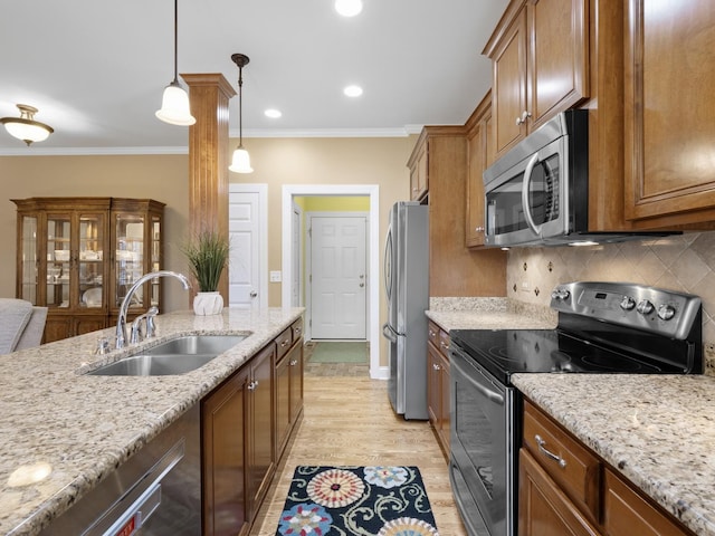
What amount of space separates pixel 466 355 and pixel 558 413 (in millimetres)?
715

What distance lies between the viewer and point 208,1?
6.54ft

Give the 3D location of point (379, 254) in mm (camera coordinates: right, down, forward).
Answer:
(228, -146, 3816)

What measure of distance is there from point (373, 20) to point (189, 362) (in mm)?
2123

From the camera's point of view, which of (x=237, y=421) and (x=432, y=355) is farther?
(x=432, y=355)

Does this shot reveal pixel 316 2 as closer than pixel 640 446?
No

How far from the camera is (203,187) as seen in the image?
2.64 metres

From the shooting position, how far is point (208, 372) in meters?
1.10

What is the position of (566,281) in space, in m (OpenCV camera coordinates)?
(1.11, 0.07, 1.94)

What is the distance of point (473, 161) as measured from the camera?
2.59 metres

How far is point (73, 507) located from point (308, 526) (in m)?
1.38

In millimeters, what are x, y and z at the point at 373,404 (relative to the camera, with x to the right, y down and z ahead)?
(139, 1170, 3119)

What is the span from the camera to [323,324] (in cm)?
563

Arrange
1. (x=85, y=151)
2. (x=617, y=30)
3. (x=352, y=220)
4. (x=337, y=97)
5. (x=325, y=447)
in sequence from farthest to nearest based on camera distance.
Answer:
(x=352, y=220) > (x=85, y=151) > (x=337, y=97) > (x=325, y=447) > (x=617, y=30)

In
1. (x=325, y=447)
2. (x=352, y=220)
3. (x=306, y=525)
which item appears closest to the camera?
(x=306, y=525)

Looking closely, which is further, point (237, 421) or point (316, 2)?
point (316, 2)

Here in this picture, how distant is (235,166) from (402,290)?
158cm

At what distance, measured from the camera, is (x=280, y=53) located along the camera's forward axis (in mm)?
2471

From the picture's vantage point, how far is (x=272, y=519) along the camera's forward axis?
1.73m

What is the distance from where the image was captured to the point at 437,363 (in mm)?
2379

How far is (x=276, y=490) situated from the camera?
194 cm

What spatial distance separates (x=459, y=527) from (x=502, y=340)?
885mm

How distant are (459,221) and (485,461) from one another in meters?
1.77
